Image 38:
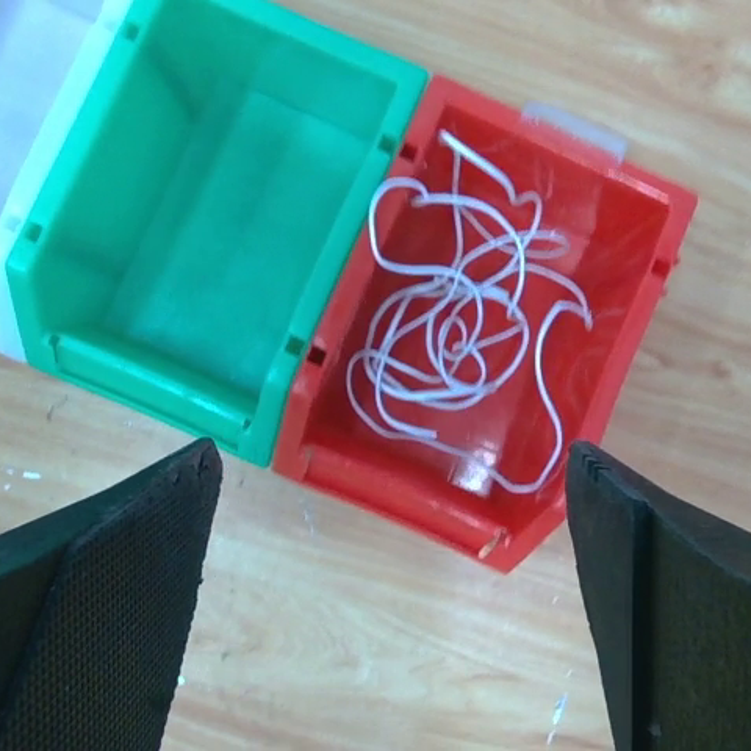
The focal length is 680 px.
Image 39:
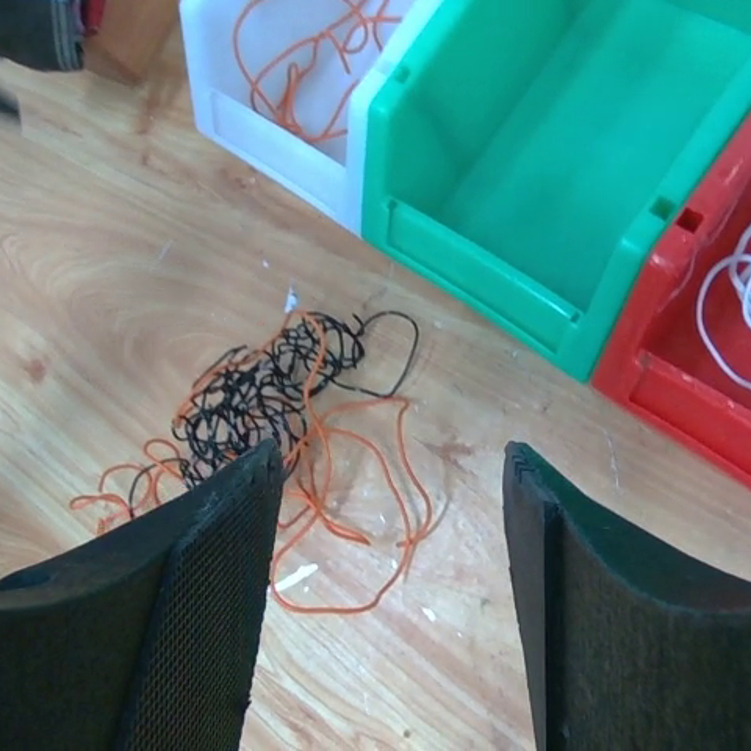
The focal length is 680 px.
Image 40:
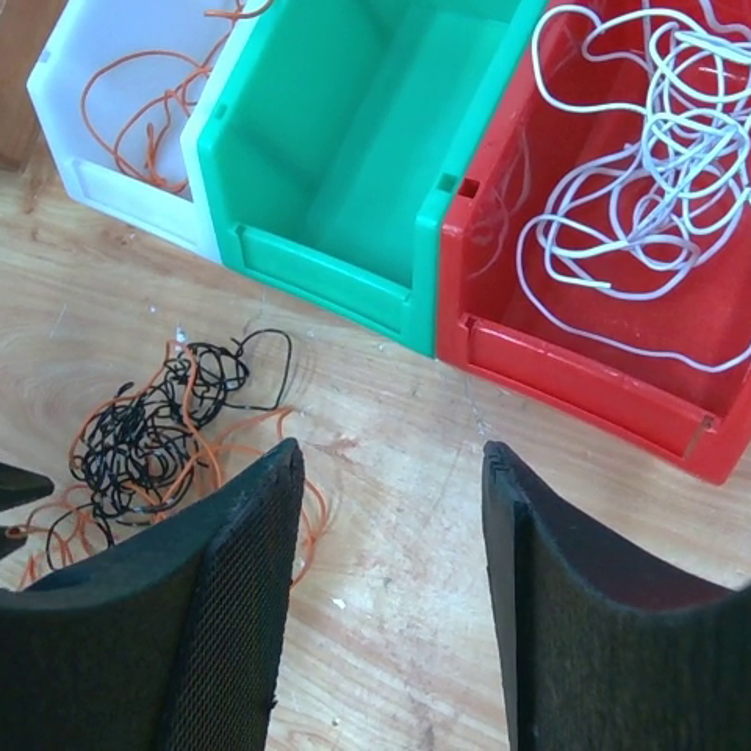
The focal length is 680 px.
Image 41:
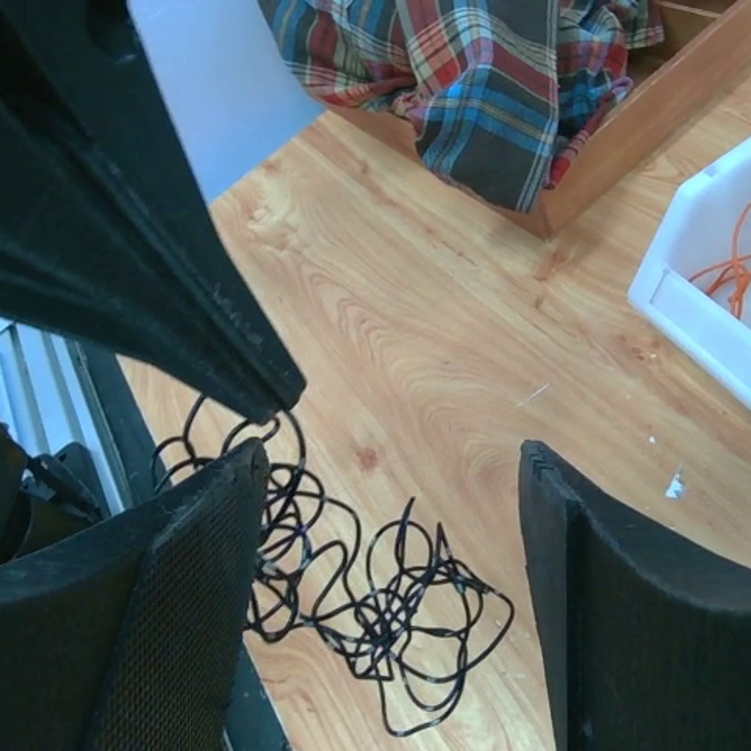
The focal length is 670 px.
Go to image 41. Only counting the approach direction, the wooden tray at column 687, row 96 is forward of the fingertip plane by 13 inches.
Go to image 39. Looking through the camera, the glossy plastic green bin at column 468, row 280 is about 11 inches away.
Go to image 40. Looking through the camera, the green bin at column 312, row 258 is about 12 inches away.
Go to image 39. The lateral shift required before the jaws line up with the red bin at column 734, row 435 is 4 inches right.
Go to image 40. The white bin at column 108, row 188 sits 14 inches from the camera.
